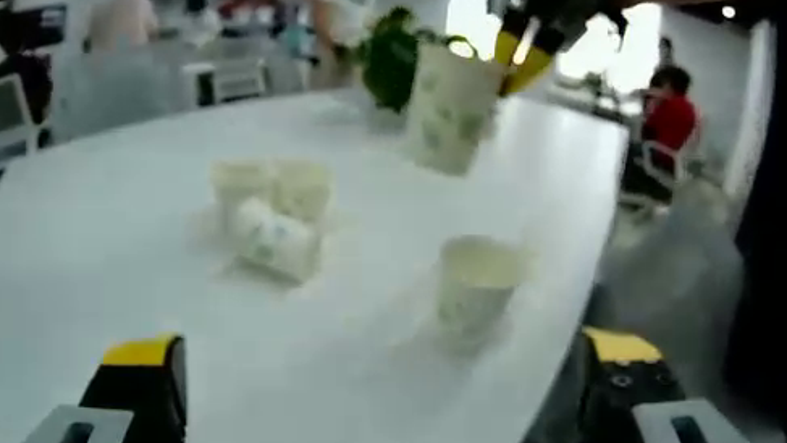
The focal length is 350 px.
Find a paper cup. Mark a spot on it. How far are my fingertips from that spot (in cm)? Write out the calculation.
Where the fingertips would meet: at (361, 323), depth ≈ 12.4 cm
Paper cup: at (453, 89), depth ≈ 21.8 cm
Ahead = object depth − fingertip depth = 21.8 − 12.4 = 9.4 cm
Right of the fingertips ≈ 5.9 cm
Down from the fingertips ≈ -11.8 cm
Total distance = √(ahead² + right² + down²) = √(9.4² + 5.9² + (-11.8)²) = 16.2 cm
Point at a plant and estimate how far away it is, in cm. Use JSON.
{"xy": [388, 57], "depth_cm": 81.3}
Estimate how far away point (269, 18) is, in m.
4.87
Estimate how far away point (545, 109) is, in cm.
163.2
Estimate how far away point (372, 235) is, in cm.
44.6
